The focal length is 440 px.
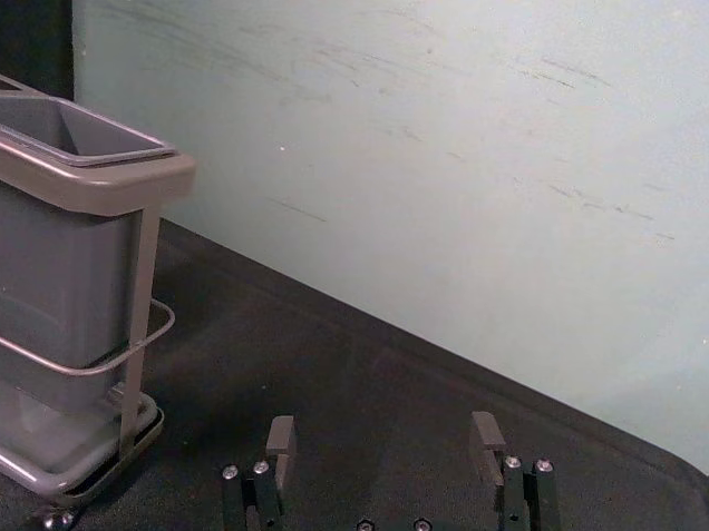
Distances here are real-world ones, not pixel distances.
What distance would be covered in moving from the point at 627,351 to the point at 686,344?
0.074 m

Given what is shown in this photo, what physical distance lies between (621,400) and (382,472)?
574mm

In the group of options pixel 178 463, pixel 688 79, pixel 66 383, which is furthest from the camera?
pixel 688 79

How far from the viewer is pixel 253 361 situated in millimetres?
324

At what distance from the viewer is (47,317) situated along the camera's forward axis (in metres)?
0.166

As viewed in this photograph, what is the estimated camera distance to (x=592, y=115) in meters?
0.564

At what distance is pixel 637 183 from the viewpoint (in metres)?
0.573

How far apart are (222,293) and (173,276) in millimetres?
47

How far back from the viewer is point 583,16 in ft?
1.749

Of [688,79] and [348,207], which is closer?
[688,79]

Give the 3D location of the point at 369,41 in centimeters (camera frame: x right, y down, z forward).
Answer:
(2.1, -31.6, 61.6)

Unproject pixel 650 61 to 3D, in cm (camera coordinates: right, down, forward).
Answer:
(35.7, -24.7, 52.8)

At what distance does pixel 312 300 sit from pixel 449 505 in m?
0.216

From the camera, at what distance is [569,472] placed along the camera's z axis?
1.069 feet

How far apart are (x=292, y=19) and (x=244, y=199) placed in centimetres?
29.3

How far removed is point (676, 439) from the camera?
26.39 inches

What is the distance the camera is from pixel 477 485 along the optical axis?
0.287 meters

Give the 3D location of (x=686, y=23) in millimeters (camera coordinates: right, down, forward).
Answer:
(383, -279, 507)

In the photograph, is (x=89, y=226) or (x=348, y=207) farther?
(x=348, y=207)

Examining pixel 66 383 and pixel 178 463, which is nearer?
pixel 66 383

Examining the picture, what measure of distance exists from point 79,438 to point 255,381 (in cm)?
11.6

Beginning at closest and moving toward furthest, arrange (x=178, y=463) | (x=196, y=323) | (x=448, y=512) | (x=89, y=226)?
(x=89, y=226)
(x=178, y=463)
(x=448, y=512)
(x=196, y=323)

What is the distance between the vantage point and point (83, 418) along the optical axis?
0.221m
